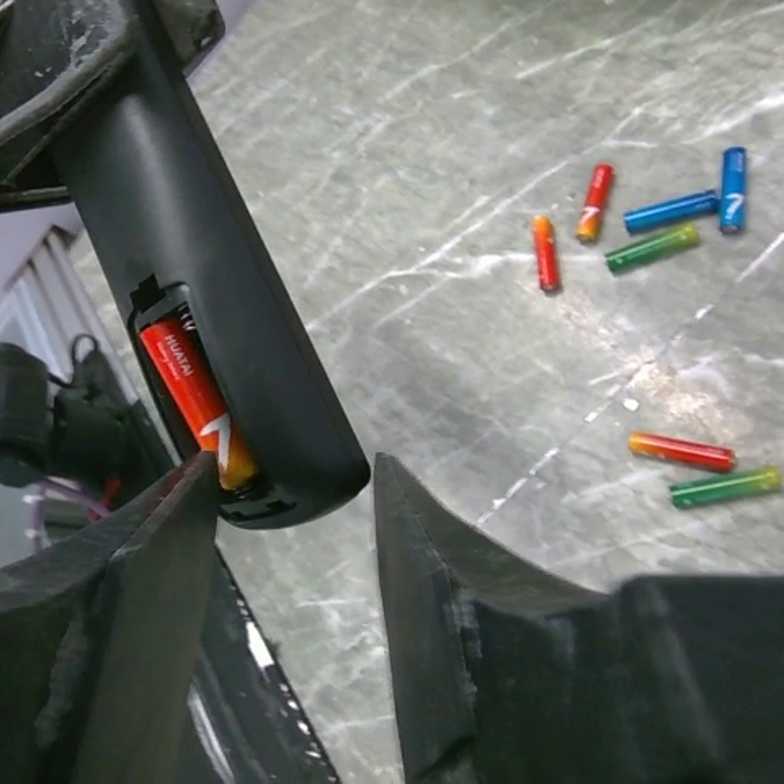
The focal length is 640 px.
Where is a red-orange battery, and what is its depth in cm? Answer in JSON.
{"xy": [588, 229], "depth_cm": 35.1}
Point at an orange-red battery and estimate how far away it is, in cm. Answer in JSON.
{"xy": [175, 355], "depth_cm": 14.8}
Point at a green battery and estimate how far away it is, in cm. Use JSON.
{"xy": [745, 482], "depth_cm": 28.3}
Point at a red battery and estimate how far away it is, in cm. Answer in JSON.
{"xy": [549, 273], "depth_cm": 35.8}
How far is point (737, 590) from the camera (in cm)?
3.3
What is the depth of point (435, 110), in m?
0.45
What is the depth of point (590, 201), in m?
0.35
